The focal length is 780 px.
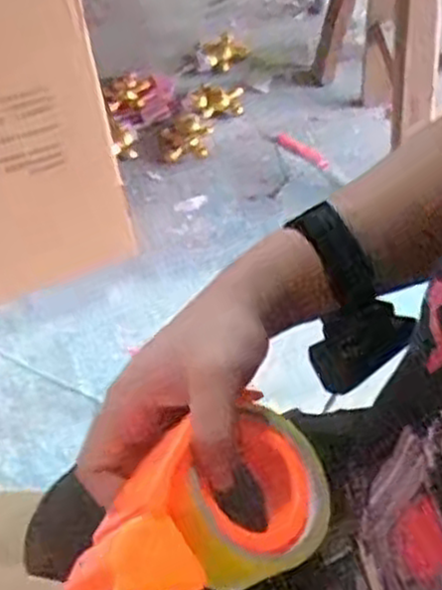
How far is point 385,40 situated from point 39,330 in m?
0.705

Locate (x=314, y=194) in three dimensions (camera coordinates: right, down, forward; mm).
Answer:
(157, -169, 1294)

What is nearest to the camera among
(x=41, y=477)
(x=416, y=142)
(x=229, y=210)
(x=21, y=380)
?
(x=416, y=142)

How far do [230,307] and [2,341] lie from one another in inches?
29.35

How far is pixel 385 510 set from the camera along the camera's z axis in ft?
1.195

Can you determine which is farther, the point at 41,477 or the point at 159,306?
the point at 159,306

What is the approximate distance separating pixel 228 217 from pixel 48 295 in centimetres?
31.5

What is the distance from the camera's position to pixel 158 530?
367mm

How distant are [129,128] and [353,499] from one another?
3.379 ft

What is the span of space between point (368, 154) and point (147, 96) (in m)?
0.417

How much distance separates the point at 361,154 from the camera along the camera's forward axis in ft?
4.280

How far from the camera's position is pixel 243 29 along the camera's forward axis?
158.4 cm

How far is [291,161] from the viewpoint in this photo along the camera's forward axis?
4.364ft

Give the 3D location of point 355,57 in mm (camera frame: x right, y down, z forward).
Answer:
(251, -445, 1443)

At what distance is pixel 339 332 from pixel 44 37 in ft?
2.283

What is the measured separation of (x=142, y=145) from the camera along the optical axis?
1344 millimetres

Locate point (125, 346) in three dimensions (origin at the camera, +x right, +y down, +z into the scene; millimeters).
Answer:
(-135, 73, 1105)

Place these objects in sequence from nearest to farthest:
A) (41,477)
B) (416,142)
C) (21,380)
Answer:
(416,142), (41,477), (21,380)

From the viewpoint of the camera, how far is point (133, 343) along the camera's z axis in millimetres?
1110

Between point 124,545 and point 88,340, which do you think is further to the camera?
point 88,340

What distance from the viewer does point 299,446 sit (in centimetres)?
43.6

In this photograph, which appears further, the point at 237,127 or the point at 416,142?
the point at 237,127

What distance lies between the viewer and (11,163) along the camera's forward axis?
1068 millimetres
